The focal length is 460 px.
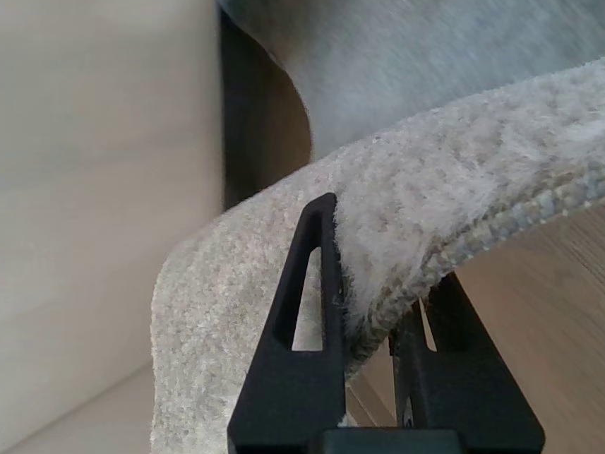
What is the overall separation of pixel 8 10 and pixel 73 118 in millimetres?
74

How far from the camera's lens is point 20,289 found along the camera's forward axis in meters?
0.378

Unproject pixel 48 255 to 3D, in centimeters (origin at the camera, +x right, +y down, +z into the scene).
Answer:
(-19.9, 2.3, 36.5)

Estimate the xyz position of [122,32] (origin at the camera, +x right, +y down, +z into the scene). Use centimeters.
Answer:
(-10.1, -10.9, 25.8)

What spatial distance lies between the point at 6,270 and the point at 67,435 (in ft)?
1.322

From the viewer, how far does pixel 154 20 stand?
26.3cm

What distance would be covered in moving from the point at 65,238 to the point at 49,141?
10.1 centimetres

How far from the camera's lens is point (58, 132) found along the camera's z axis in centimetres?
28.4

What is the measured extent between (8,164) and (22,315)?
0.183 m

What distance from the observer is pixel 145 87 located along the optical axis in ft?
0.970

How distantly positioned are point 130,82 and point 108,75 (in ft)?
0.048

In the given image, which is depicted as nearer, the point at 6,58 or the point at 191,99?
the point at 6,58

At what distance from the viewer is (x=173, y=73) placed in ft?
0.981

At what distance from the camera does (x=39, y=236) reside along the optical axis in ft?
1.127

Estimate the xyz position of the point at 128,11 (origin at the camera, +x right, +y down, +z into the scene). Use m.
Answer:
(-0.095, -0.118, 0.251)

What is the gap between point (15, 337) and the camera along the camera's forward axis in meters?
0.428

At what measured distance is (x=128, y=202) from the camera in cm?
37.3

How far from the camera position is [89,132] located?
29.7 centimetres

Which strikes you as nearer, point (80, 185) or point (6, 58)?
point (6, 58)

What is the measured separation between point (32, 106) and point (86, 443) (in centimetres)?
54.9
